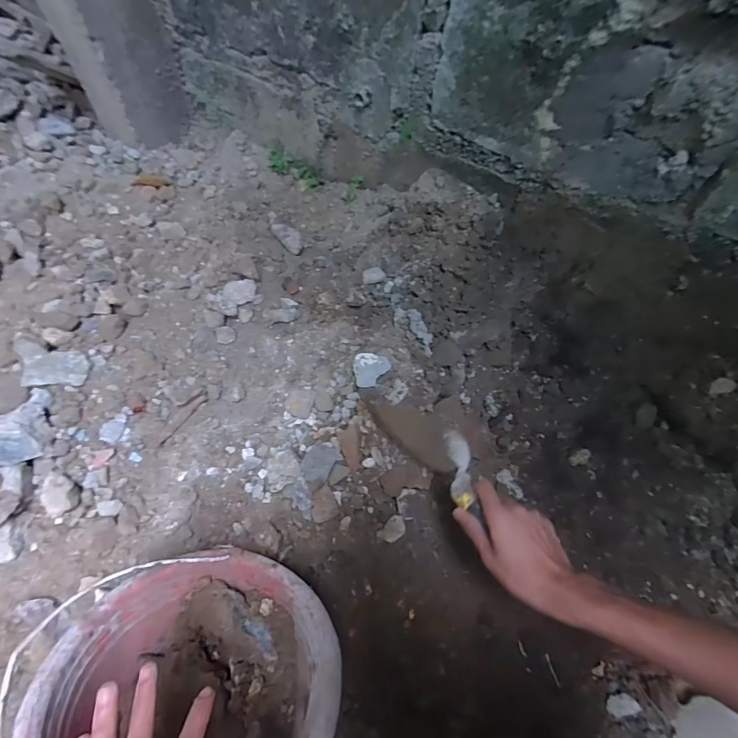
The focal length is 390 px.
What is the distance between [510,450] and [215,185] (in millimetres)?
768

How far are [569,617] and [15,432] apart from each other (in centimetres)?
67.3

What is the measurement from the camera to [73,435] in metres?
0.542

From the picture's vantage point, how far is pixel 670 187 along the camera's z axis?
0.512m

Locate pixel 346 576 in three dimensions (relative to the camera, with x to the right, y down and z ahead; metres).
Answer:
(-0.031, 0.286, 0.537)

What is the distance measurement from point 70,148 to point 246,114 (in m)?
0.369

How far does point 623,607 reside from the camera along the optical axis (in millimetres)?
330

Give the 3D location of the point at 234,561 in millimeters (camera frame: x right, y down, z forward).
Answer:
(-155, 222, 449)

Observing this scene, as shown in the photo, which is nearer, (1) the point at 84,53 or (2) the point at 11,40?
(1) the point at 84,53

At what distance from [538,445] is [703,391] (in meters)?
0.268

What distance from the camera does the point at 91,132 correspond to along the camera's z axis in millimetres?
877

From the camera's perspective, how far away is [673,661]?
296 millimetres

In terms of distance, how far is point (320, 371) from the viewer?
62.7 cm

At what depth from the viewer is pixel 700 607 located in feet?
1.673

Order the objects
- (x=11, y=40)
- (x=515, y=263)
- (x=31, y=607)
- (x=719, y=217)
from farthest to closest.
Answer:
(x=11, y=40) → (x=515, y=263) → (x=719, y=217) → (x=31, y=607)

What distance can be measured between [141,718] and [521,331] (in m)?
0.741

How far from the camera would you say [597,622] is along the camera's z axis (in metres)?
0.335

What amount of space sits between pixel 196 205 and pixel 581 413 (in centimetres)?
84.7

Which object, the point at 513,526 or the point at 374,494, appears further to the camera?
the point at 374,494

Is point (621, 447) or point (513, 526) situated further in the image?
point (621, 447)

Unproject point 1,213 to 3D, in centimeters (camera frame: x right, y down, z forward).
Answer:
(-73.9, -31.3, 78.2)

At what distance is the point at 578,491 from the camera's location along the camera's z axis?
2.063 feet

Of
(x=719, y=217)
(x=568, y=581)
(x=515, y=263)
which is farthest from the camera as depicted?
(x=515, y=263)
